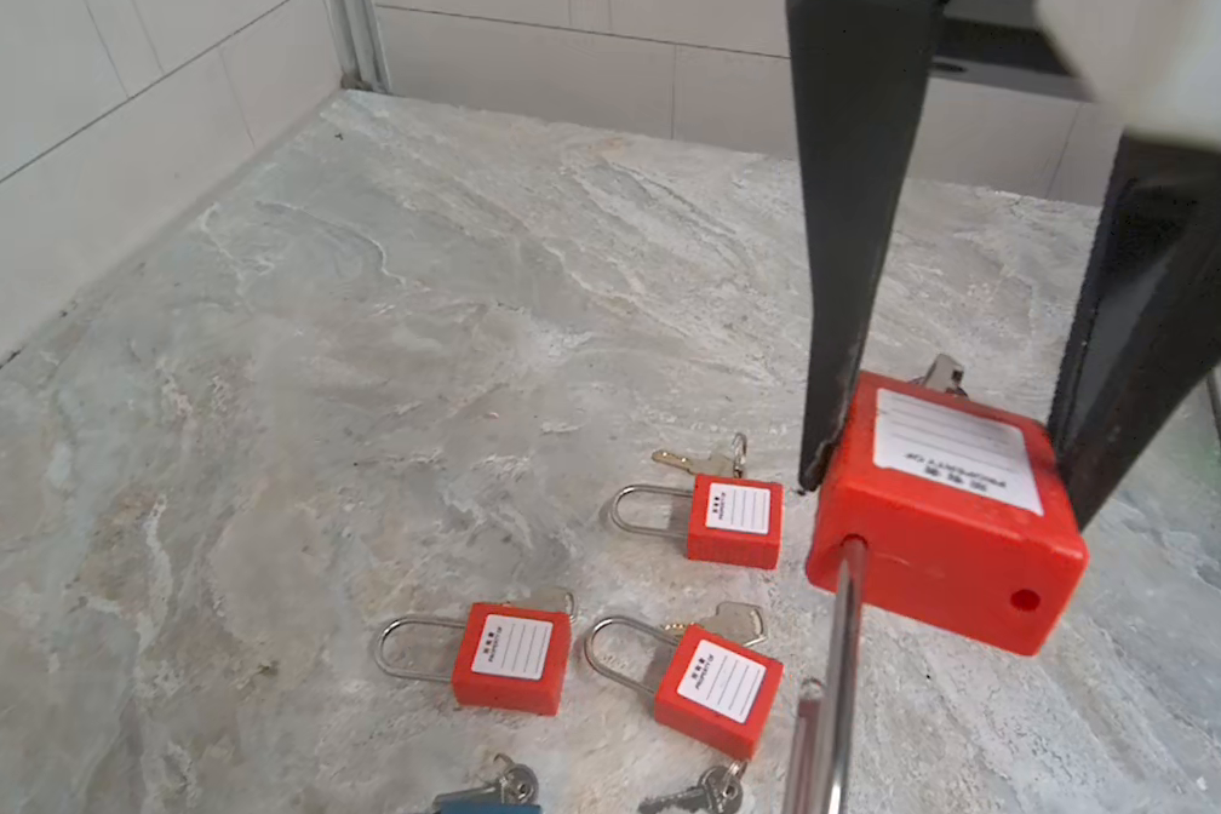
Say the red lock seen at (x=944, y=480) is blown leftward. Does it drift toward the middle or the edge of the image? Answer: The middle.
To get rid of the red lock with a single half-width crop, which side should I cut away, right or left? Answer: Right.
